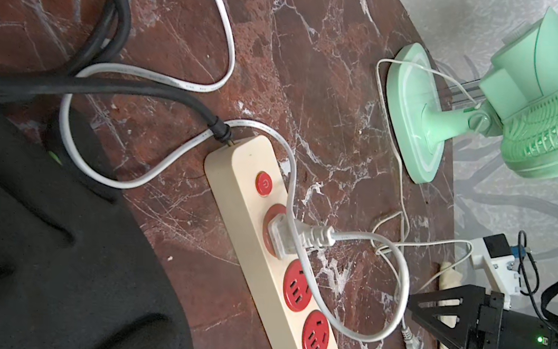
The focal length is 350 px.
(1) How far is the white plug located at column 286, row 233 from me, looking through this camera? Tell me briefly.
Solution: Depth: 23.9 centimeters.
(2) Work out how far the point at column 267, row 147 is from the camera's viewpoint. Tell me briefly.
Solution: Close to 26.1 centimeters.
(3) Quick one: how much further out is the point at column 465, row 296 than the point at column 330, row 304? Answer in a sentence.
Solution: The point at column 465, row 296 is farther by 5.5 centimeters.
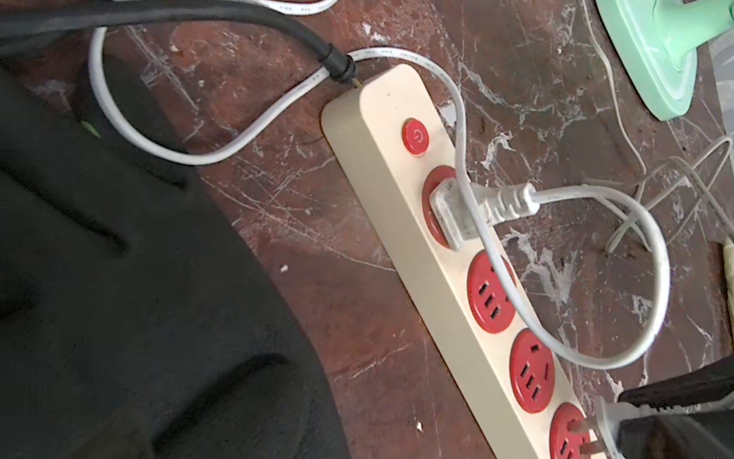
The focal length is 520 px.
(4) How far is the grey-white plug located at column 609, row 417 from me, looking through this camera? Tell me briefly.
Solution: Depth: 24.5 centimeters.
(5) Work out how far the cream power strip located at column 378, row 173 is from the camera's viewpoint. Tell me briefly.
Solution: Close to 23.1 centimeters.
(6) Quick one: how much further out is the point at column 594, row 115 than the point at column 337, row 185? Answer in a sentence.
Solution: The point at column 594, row 115 is farther by 18.2 centimeters.
